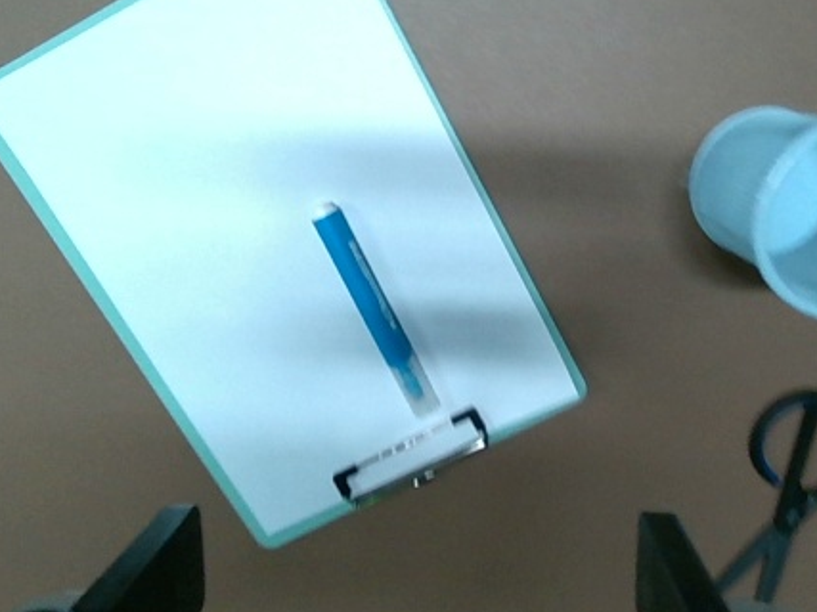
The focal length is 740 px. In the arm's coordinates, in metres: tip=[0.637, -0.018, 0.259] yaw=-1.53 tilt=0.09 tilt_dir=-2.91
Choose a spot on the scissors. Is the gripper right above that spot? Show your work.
Scissors: at (793, 502)
Going straight down, the gripper lands at: (442, 274)
Gap right in the image ≈ 0.211 m
Gap up in the image ≈ -0.149 m
Image right, in the arm's axes = (cos(yaw), sin(yaw)) = (cos(-1.53), sin(-1.53)) = (0.041, -0.999)
Image up, in the arm's axes = (-sin(yaw), cos(yaw)) = (0.999, 0.041)
Move = gap right × image right + gap up × image up = 0.211 × (0.041, -0.999) + (-0.149) × (0.999, 0.041) = (-0.140, -0.217) m
New position = tip + move = (0.637, -0.018) + (-0.140, -0.217) = (0.497, -0.235) m
Distance to move = √((-0.140)² + (-0.217)²) = 0.258 m
Lined up (within 0.02 m)? 0.258 ≥ 0.02, so no
